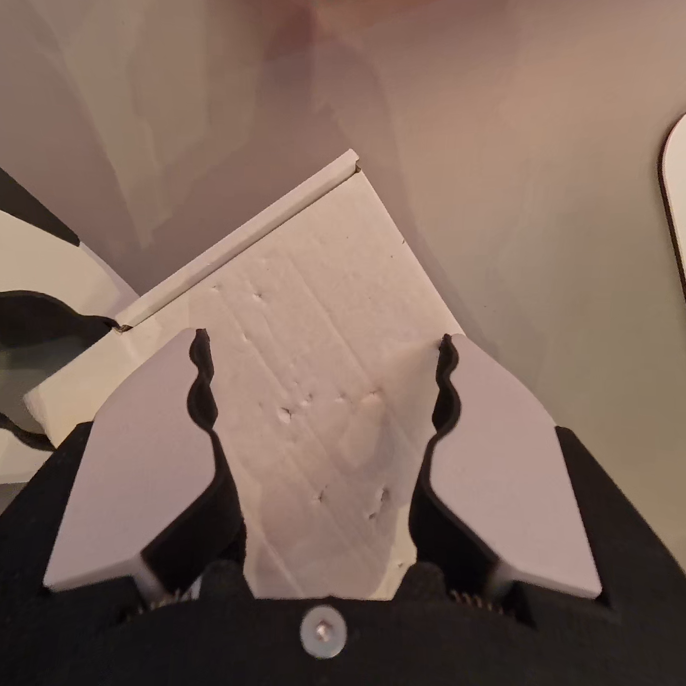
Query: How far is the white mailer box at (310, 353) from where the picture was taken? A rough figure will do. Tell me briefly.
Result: The white mailer box at (310, 353) is at a depth of 6in.
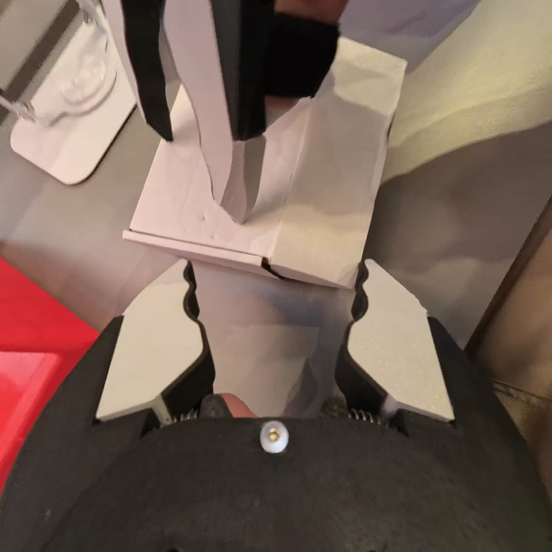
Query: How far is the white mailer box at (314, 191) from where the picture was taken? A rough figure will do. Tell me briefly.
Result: The white mailer box at (314, 191) is at a depth of 5in.
